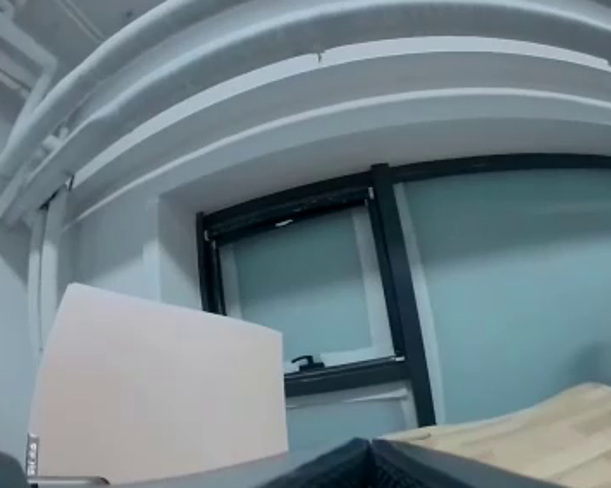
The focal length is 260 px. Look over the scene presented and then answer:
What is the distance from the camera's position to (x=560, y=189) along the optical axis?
3.254 ft

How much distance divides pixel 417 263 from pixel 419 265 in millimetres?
11

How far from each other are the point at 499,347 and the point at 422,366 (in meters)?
0.404

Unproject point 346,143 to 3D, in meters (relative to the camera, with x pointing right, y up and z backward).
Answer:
(0.149, 0.400, -1.032)

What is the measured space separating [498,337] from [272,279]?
1.098 meters

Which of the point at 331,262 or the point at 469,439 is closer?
the point at 469,439

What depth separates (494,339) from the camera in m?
0.893

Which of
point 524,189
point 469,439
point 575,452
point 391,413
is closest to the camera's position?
point 575,452

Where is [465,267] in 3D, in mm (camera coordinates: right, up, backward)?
(710, -77, -1026)

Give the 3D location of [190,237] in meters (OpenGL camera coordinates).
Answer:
(-0.568, 0.044, -1.312)

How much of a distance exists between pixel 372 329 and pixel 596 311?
3.850 feet

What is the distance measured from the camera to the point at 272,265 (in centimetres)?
129.0

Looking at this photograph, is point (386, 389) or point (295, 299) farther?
point (295, 299)

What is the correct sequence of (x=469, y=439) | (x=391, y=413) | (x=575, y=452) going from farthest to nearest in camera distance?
(x=391, y=413)
(x=469, y=439)
(x=575, y=452)

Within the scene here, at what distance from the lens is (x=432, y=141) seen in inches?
40.30

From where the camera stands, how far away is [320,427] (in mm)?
1003

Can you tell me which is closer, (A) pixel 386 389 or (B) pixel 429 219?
(A) pixel 386 389

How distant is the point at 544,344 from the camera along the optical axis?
0.807 metres

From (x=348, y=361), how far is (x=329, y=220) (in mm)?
664

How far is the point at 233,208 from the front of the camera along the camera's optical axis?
1.374 metres

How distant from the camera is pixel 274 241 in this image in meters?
1.319

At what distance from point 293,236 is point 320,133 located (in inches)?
19.38

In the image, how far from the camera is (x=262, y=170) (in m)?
1.154
